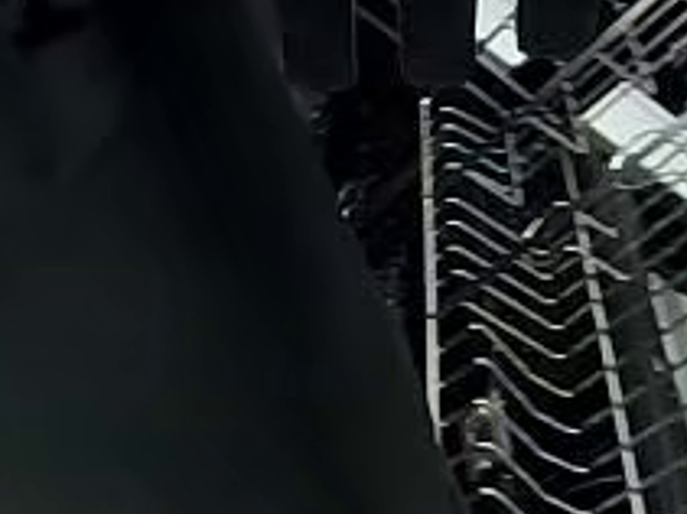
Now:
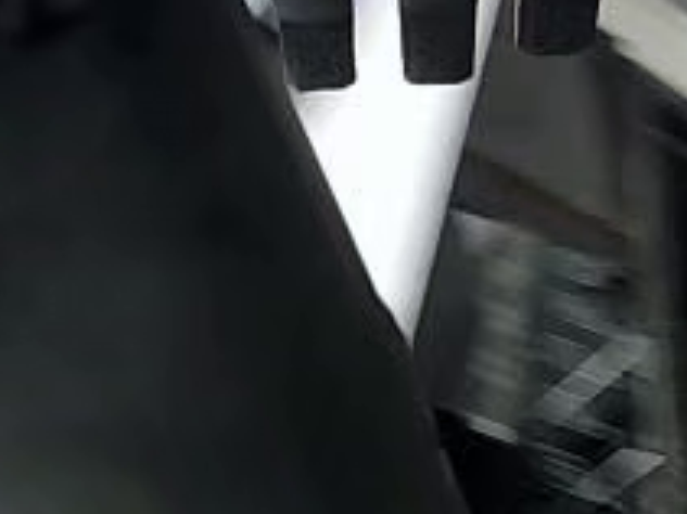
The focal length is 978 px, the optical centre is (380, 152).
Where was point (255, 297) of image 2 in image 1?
on the gripper
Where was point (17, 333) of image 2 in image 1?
on the gripper
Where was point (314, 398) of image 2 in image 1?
on the gripper
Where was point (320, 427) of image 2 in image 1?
on the gripper
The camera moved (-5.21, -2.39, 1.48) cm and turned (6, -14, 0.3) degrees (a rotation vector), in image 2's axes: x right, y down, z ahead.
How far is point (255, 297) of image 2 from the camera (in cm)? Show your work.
Match in image 1: it moves with the camera, so can't triangulate
Depth ~ 6.0 cm
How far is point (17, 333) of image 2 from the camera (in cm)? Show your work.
Match in image 1: it moves with the camera, so can't triangulate
Depth ~ 5.5 cm
